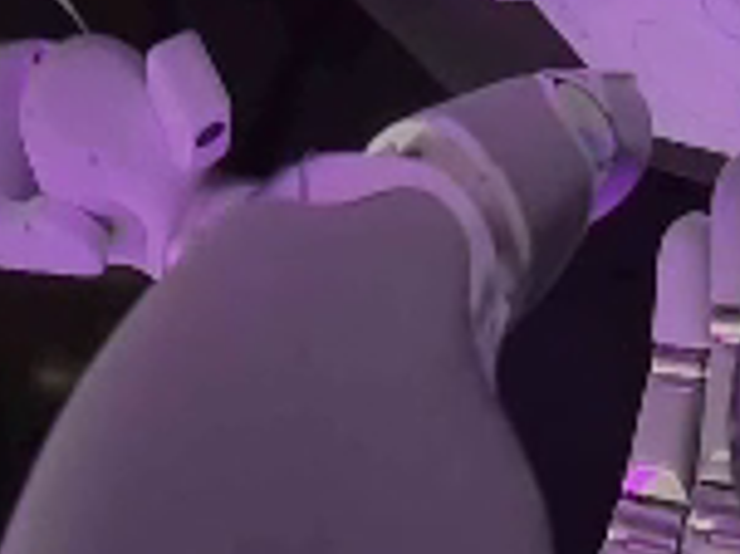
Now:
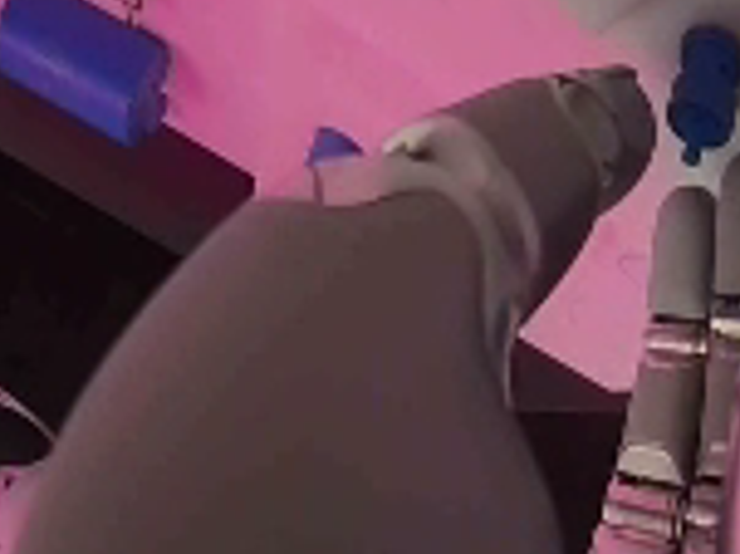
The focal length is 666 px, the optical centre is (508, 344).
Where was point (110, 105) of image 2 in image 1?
out of view
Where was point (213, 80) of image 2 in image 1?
out of view
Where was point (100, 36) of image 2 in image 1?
out of view
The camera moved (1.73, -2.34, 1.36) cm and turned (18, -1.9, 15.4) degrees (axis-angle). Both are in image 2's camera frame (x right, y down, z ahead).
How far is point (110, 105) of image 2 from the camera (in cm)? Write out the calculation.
Match in image 1: out of view, so can't triangulate
Estimated depth ≈ 19.4 cm
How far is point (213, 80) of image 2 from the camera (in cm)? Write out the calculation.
Match in image 1: out of view, so can't triangulate
Estimated depth ≈ 22.3 cm
